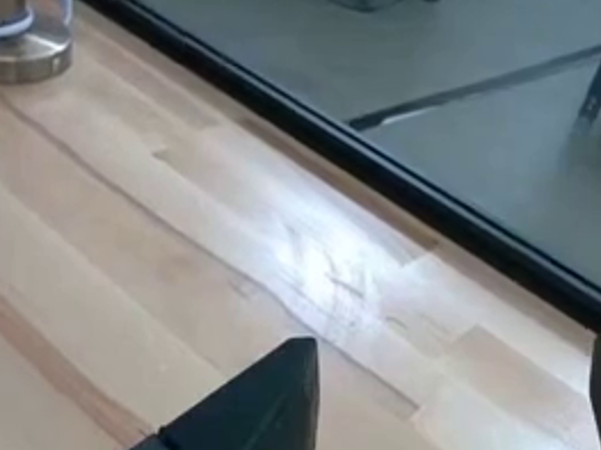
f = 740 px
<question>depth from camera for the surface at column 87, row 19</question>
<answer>61.3 centimeters from the camera.</answer>
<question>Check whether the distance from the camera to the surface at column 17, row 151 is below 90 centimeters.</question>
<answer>Yes</answer>
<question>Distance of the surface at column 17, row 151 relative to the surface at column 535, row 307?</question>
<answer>~30.4 centimeters</answer>
